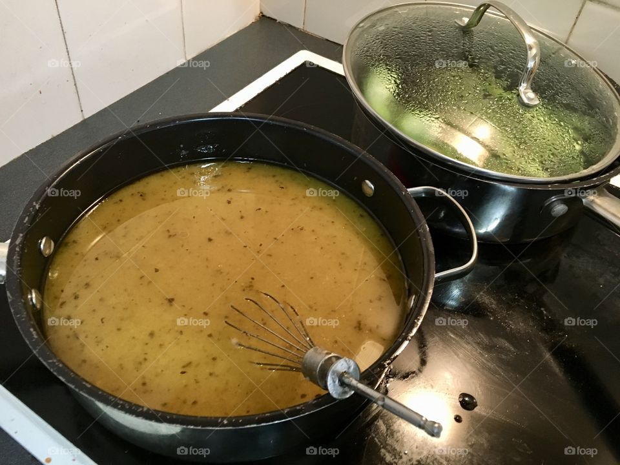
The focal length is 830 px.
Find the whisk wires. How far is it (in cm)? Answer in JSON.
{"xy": [276, 337], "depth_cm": 60.8}
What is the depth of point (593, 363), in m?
0.646
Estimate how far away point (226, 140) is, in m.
0.702
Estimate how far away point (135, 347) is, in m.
0.596
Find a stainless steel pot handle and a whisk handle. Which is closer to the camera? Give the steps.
Stainless steel pot handle: pixel (465, 223), depth ≈ 61.9 cm
Whisk handle: pixel (392, 405), depth ≈ 45.8 cm
Depths: 45.8 < 61.9
Answer: whisk handle
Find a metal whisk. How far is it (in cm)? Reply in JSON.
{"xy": [320, 362], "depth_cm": 49.3}
